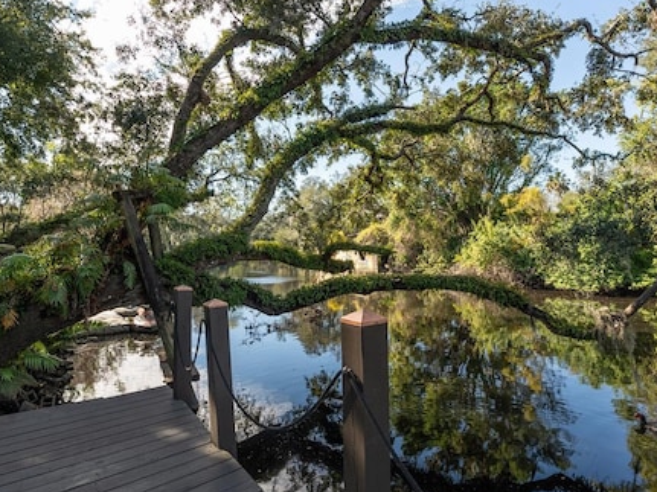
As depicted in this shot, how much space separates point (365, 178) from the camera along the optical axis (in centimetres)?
1162

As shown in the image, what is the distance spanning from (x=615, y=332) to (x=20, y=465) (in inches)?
451

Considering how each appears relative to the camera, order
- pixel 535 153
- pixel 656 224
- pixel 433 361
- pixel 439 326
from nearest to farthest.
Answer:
1. pixel 656 224
2. pixel 433 361
3. pixel 439 326
4. pixel 535 153

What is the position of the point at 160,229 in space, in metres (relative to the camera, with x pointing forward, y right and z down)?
(7.01, -2.97, -0.29)

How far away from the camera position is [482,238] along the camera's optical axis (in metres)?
23.9

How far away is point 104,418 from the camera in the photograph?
13.2 feet

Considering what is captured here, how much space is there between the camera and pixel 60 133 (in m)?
9.21

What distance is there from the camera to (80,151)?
9.46 metres

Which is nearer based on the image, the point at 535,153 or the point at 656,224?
the point at 656,224

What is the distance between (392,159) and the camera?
10939 millimetres

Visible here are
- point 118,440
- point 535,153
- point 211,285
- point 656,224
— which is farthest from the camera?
point 535,153

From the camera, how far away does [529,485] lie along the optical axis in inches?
225

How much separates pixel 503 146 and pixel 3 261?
33.0 feet

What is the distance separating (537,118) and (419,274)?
461 centimetres

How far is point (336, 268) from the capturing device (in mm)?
9153

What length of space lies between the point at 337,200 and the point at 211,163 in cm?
435

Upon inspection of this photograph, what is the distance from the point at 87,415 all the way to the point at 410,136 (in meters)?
9.80

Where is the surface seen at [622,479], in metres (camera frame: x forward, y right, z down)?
(5.81, 4.18, 3.32)

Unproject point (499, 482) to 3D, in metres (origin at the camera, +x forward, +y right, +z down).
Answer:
(5.76, 2.42, 3.37)

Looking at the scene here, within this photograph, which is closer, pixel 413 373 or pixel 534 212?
pixel 413 373

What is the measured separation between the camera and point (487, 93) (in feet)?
31.7

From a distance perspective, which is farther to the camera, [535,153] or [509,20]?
[535,153]

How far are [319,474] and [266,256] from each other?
13.8 ft
